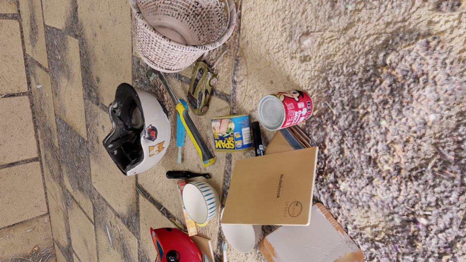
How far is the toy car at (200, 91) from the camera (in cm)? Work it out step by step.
Edge pixels: (207, 63), (196, 115)
Physical span across the view ≈ 13.7 cm
Span in the image = √((207 − 196)² + (115 − 63)²) = 53 px
Focal length ≈ 330 px
Distance = focal length × physical span / span in the image = 330 × 13.7 / 53 = 85.3 cm
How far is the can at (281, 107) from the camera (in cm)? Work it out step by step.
Edge pixels: (258, 116), (312, 102)
Physical span across the view ≈ 10.5 cm
Span in the image = √((312 − 258)² + (116 − 102)²) = 56 px
Distance = focal length × physical span / span in the image = 330 × 10.5 / 56 = 61.9 cm
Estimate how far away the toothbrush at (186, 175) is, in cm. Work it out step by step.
Edge pixels: (165, 174), (210, 175)
Physical span across the view ≈ 13.4 cm
Span in the image = √((210 − 165)² + (175 − 174)²) = 45 px
Distance = focal length × physical span / span in the image = 330 × 13.4 / 45 = 98.3 cm
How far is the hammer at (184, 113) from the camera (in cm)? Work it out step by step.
Edge pixels: (158, 70), (210, 164)
Physical span across the view ≈ 29.0 cm
Span in the image = √((210 − 158)² + (164 − 70)²) = 107 px
Distance = focal length × physical span / span in the image = 330 × 29.0 / 107 = 89.4 cm
